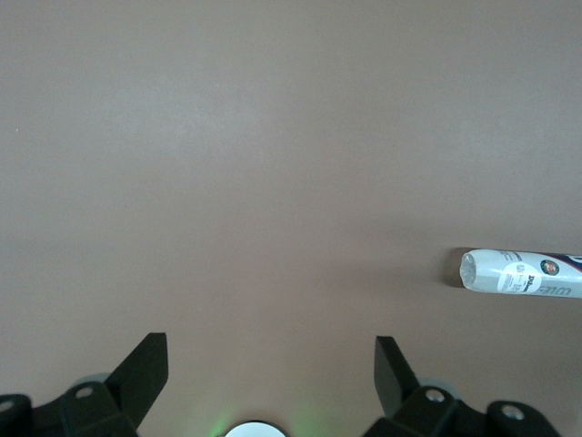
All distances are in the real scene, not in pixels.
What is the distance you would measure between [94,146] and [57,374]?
460mm

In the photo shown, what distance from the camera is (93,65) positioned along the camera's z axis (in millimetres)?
607

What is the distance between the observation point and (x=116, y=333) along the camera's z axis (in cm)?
68.1

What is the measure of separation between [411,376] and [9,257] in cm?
79.7

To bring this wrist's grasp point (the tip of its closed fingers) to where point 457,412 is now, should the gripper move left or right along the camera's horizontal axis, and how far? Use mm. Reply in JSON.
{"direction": "right", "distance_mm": 58}

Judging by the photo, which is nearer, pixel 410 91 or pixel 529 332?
pixel 410 91

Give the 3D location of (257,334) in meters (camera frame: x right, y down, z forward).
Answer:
(-0.069, 0.214, 0.674)

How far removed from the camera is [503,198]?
0.624 meters

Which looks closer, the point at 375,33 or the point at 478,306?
the point at 375,33

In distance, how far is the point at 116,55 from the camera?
0.604 metres

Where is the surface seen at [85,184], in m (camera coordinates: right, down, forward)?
(-0.380, -0.069, 0.639)

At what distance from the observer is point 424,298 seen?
2.147ft

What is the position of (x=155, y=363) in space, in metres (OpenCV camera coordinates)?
(-0.055, 0.056, 0.140)

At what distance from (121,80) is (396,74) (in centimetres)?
47.6

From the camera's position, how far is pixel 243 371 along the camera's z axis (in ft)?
2.251

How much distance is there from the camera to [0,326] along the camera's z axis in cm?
68.5

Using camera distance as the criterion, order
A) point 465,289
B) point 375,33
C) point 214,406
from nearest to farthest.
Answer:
point 375,33 < point 465,289 < point 214,406

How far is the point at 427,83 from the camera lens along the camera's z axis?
0.598 m

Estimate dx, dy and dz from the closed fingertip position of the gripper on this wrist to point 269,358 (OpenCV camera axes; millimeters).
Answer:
(-37, 200, 516)

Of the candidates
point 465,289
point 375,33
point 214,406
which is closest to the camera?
point 375,33

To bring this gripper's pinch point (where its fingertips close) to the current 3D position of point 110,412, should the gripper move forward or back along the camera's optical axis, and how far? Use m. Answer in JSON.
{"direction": "back", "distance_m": 0.069}

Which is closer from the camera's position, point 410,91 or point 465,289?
point 410,91

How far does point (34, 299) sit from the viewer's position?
67.5 centimetres

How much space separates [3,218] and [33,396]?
1.192 feet

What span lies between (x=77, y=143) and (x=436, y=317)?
730 mm

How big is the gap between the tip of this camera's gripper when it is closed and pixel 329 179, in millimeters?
488

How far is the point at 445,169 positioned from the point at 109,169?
60.0 centimetres
